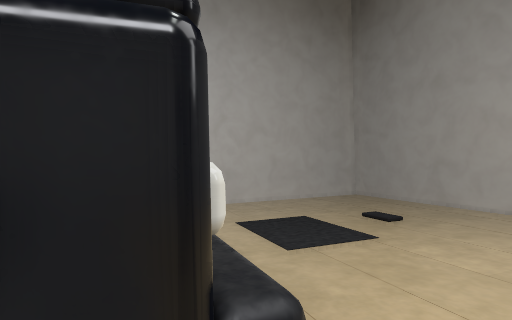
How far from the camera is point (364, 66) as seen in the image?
6.21 meters

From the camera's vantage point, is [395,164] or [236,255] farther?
[395,164]

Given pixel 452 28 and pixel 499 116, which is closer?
pixel 499 116

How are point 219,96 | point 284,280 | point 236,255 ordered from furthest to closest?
point 219,96 → point 284,280 → point 236,255

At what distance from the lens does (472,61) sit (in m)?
4.31

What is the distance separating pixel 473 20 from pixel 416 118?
1458mm

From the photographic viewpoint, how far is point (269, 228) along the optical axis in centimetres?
344.8

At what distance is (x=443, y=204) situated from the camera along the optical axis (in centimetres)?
474.8

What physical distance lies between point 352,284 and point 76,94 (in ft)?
6.07

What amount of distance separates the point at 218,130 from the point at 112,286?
5.16 metres

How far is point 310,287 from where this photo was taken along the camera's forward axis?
1.88 metres

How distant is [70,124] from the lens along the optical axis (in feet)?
1.35

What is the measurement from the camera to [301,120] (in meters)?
6.10

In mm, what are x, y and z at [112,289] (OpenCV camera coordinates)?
(-182, 164, 429)

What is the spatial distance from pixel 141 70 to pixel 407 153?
5498 millimetres

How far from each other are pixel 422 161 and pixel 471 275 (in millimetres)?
3353

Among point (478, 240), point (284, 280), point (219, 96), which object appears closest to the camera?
point (284, 280)

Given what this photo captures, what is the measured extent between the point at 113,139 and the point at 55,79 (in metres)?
0.10

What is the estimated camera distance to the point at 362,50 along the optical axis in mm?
6250

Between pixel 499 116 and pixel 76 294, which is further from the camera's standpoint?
pixel 499 116

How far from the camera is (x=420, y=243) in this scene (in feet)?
9.07

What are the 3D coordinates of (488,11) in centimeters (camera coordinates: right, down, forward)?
(282.3, -180.3, 411.1)

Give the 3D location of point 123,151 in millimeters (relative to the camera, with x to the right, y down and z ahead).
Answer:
(-170, -11, 435)
